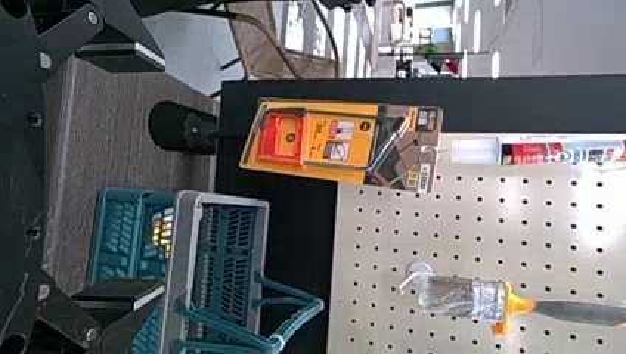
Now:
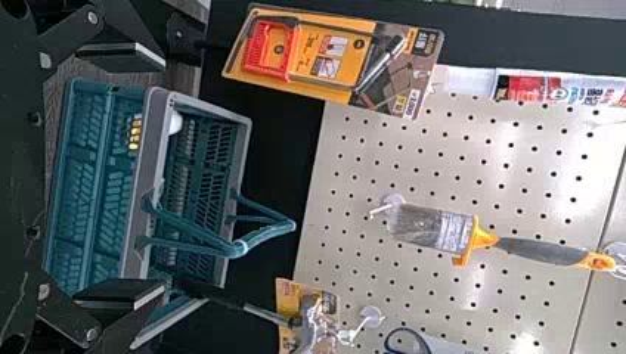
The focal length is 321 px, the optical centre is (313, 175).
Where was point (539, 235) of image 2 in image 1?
[574, 290]
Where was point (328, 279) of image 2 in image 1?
out of view
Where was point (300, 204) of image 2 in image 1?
[325, 281]
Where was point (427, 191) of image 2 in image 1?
[450, 255]
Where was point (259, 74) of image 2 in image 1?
[275, 163]
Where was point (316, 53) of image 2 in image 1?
[326, 138]
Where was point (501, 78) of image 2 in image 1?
[504, 147]
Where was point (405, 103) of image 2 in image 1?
[417, 178]
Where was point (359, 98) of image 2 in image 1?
[373, 177]
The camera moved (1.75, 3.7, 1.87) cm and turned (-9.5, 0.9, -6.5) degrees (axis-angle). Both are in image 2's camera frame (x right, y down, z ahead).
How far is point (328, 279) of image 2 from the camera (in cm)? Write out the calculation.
Same point in image 1: out of view, so can't triangulate
Depth ~ 51.0 cm
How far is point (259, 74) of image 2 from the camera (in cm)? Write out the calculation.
Same point in image 1: (275, 163)
Lens distortion: small
Without the rotation = (275, 163) rotated by (9.5, -0.9, 6.5) degrees = (274, 104)
Shift in y = 104 - 74 = 30 px
Pixels from centre = 104 - 175 = -71 px
Depth = (focal length * move down - pixels from centre * move ahead) / shift = (321 * 3.7 - (-71) * 1.87) / 30 = (1187.7 - (-132.77)) / 30 = 1320.47 / 30 = 44.0 cm
